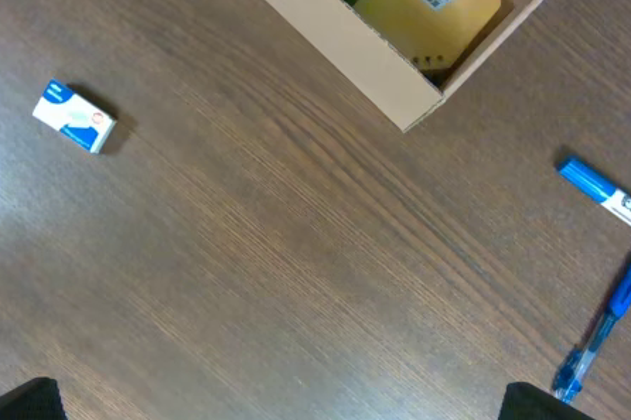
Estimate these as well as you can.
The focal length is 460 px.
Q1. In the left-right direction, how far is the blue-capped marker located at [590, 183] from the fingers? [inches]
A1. 8.4 inches to the right

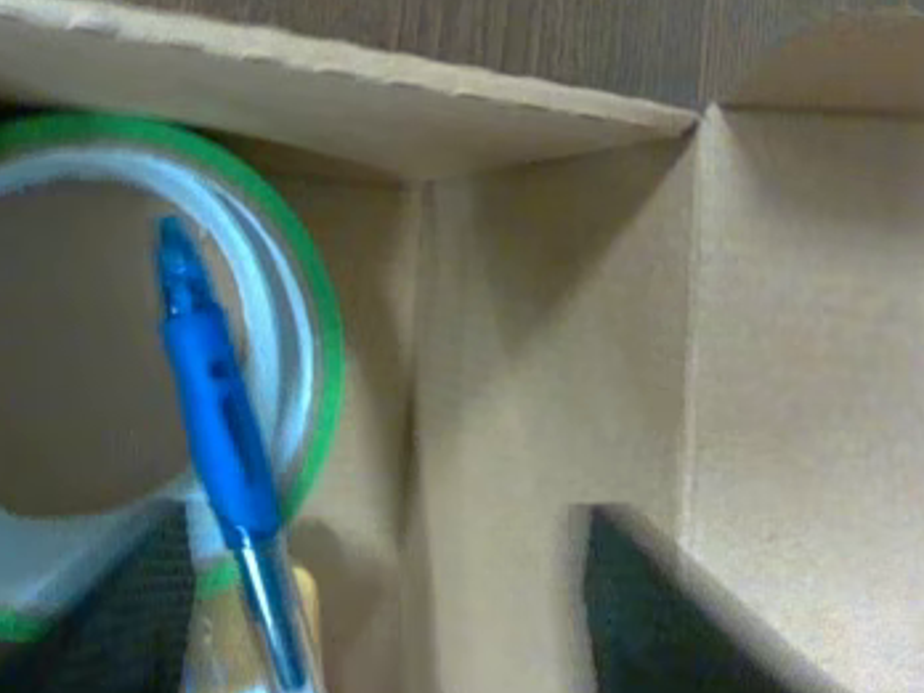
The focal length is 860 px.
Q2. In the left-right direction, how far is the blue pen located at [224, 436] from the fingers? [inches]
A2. 1.1 inches to the left

